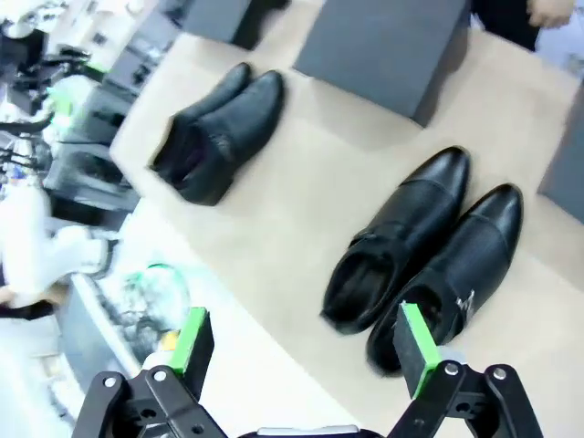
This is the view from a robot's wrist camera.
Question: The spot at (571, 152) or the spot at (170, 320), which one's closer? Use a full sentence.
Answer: Between the spot at (170, 320) and the spot at (571, 152), the one more in the foreground is the spot at (571, 152).

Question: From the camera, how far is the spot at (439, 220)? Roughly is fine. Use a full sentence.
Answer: The distance from the camera to the spot at (439, 220) is 34 centimetres.

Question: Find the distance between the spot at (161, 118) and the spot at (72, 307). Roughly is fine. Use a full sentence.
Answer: Taking depth into account, the spot at (161, 118) and the spot at (72, 307) are 74 centimetres apart.

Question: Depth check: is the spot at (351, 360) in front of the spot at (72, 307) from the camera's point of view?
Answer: Yes.

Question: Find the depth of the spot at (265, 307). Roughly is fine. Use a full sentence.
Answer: The camera is separated from the spot at (265, 307) by 49 centimetres.

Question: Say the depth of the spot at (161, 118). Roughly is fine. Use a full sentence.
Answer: The range from the camera to the spot at (161, 118) is 71 centimetres.

